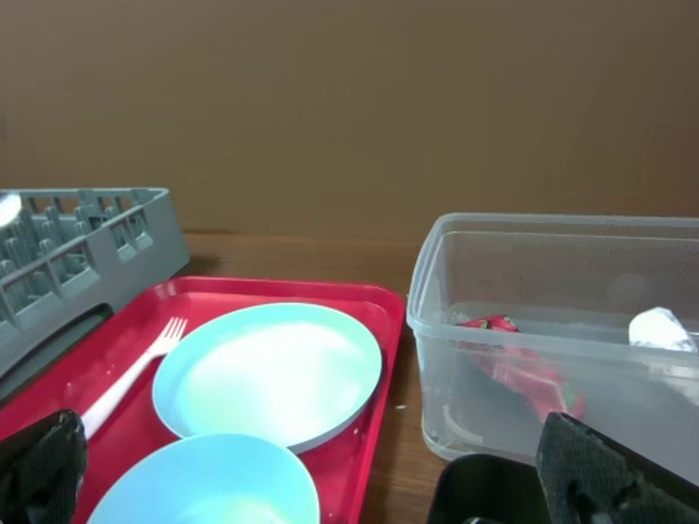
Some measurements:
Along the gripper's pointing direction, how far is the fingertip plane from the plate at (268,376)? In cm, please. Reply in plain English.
Moving straight along its axis, the tool tip reaches the level of the plate at (268,376) after 24.9 centimetres.

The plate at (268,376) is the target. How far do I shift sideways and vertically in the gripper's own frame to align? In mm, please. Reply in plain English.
In the gripper's frame, pointing the fingers straight at the plate at (268,376) calls for a shift of 38 millimetres to the left and 182 millimetres down.

